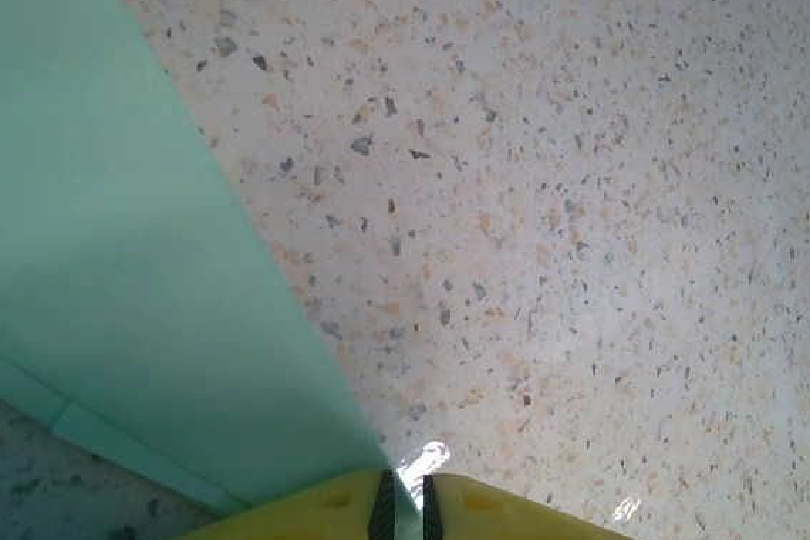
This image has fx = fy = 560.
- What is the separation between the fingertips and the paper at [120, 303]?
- approx. 55 millimeters
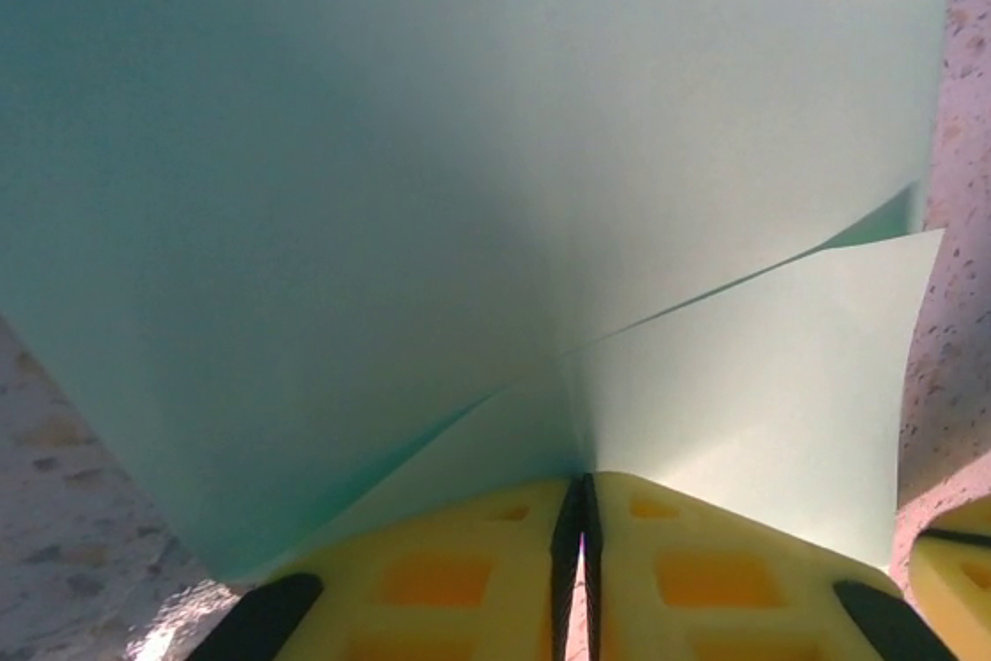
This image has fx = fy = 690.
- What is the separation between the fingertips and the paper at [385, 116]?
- approx. 59 millimeters
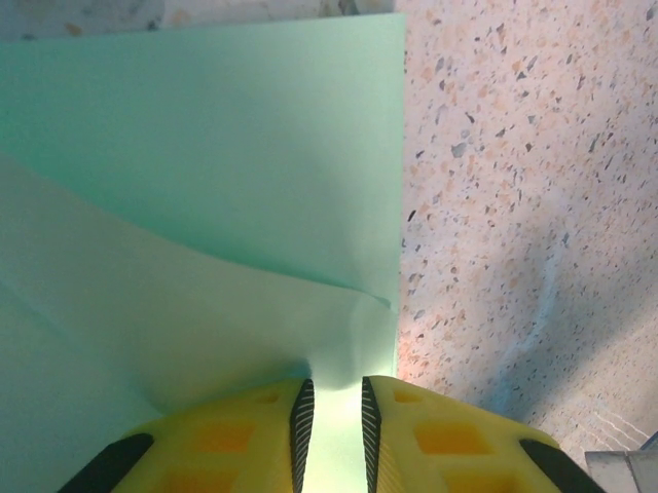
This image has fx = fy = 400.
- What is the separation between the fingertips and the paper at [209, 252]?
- approx. 47 millimeters
